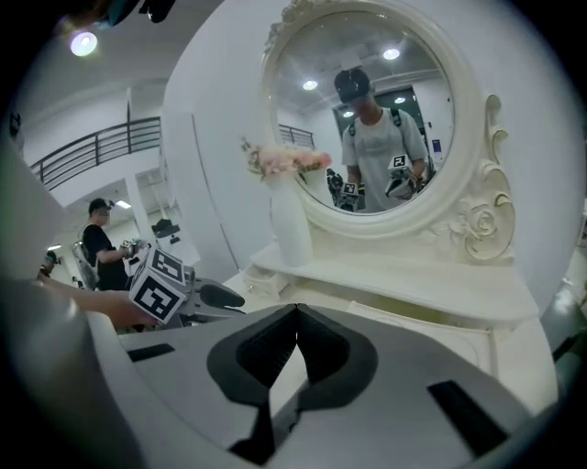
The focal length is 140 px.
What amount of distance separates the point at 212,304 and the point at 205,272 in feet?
2.993

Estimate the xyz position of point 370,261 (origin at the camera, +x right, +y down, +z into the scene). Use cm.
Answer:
(17.2, 5.9, 30.3)

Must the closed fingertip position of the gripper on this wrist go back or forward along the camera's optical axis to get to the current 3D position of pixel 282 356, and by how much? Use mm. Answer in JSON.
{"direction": "back", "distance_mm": 31}

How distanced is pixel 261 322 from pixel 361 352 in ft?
0.176

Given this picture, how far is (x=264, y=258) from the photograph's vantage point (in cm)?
45.9

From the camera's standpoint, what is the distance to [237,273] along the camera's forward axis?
3.755 feet

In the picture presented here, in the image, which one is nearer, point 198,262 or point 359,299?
point 359,299

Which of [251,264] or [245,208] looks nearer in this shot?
[251,264]

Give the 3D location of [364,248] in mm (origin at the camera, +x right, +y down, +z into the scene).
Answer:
(165, 30, 318)

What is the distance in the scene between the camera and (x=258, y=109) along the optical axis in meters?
0.353

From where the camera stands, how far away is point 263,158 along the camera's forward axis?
27.9 centimetres

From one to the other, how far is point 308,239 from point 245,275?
22.6cm

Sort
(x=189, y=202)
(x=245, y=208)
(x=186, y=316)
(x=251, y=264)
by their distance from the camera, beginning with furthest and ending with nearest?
(x=189, y=202), (x=245, y=208), (x=251, y=264), (x=186, y=316)

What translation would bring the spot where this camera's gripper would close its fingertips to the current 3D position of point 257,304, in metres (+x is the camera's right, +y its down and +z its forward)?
(-0.111, 0.149, 0.271)

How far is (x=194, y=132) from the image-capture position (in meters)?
0.749

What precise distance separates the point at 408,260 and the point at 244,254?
905 mm

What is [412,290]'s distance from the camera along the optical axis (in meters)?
0.189

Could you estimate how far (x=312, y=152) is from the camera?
0.345m

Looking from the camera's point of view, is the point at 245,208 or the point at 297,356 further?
the point at 245,208

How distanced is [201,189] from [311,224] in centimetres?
94.2

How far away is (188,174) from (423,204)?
122.5 cm

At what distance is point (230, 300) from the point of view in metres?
0.258

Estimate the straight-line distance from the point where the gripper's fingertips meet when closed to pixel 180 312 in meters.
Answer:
0.175

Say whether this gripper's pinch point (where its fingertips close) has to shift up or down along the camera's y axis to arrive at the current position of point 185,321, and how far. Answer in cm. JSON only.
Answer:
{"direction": "down", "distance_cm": 7.9}

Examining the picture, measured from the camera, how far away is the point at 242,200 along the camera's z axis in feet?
2.143

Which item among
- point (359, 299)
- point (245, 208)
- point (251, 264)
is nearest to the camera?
point (359, 299)

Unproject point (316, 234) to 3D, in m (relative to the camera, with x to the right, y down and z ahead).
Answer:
(0.055, -0.007, 0.385)
